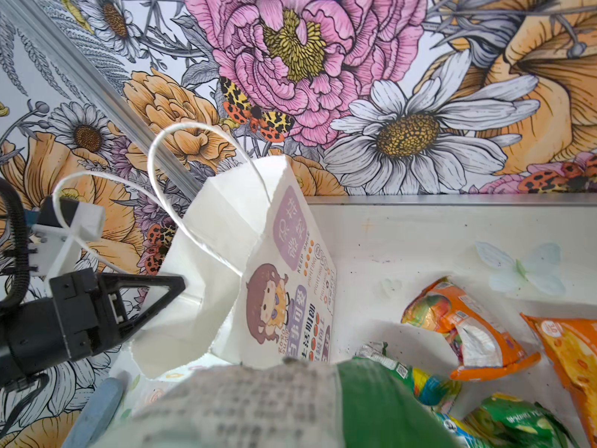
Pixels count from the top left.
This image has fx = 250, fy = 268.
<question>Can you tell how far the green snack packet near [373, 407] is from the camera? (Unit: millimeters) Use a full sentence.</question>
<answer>The green snack packet near [373, 407] lies at roughly 65 mm from the camera.</answer>
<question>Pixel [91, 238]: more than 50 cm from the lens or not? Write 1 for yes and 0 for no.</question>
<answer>0</answer>
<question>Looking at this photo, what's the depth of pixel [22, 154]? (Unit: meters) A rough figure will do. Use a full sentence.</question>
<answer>Looking through the camera, pixel [22, 154] is about 0.50 m away.</answer>
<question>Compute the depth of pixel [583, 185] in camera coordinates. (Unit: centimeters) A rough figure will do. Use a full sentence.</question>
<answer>Seen from the camera, pixel [583, 185] lies at a depth of 41 cm.</answer>
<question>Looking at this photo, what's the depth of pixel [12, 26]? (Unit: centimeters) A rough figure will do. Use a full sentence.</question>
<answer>Relative to the camera, pixel [12, 26] sits at a depth of 49 cm.</answer>
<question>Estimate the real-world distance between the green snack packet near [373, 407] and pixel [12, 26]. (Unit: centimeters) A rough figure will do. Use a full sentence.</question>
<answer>As the crow flies, the green snack packet near [373, 407] to pixel [12, 26] is 79 cm.</answer>
